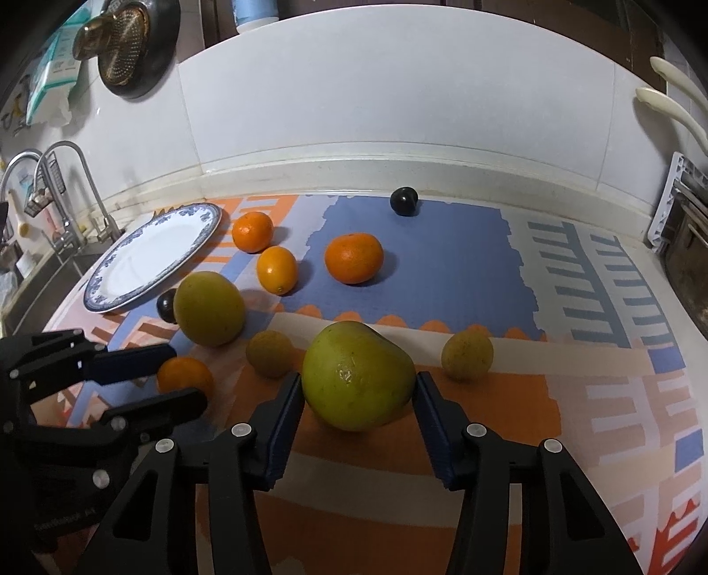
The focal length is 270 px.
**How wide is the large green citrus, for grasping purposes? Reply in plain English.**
Somewhere near 1.9 inches.

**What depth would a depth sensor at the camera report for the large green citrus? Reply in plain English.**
Around 3.7 inches.

